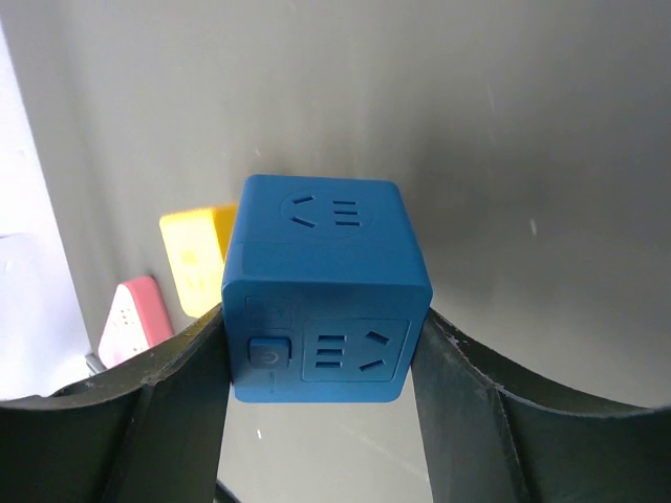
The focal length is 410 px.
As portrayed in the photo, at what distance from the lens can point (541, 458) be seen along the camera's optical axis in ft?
0.188

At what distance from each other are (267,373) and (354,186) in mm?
68

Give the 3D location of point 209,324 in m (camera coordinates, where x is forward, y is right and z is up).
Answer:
(0.116, -0.036, -0.020)

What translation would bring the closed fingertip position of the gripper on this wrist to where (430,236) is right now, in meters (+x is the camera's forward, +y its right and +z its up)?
(0.030, 0.045, 0.028)

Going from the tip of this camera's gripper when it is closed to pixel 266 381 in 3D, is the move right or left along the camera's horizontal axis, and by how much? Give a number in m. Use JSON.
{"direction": "left", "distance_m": 0.018}

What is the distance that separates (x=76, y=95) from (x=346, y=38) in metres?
0.414

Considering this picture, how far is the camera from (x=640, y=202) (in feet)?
0.405

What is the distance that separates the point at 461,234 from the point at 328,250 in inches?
2.98

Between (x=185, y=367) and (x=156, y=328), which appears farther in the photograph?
(x=156, y=328)

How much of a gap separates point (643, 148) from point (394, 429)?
177 mm

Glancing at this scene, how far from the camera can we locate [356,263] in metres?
0.113

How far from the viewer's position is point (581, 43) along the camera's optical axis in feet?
0.405

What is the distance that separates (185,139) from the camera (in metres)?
0.309

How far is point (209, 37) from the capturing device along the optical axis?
0.836 ft

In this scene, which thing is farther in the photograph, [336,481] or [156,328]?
[156,328]

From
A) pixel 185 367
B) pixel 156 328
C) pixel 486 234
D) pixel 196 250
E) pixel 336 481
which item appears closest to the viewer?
pixel 185 367

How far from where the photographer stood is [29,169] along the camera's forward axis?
687mm

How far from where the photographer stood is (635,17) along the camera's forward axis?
0.113 meters

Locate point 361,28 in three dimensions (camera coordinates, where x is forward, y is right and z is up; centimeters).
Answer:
(17.6, 1.1, 9.8)

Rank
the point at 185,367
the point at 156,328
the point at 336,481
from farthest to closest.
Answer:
1. the point at 156,328
2. the point at 336,481
3. the point at 185,367

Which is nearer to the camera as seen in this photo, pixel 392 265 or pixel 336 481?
pixel 392 265

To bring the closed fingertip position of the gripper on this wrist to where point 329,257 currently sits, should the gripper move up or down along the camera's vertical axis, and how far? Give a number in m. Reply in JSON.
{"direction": "up", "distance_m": 0.020}

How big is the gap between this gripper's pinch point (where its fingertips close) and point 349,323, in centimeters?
3.5

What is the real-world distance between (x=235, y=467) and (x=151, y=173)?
297mm

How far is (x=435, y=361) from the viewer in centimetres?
11.2

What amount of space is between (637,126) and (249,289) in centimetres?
12.1

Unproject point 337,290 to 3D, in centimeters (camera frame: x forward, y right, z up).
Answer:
(10.8, 0.0, -0.9)
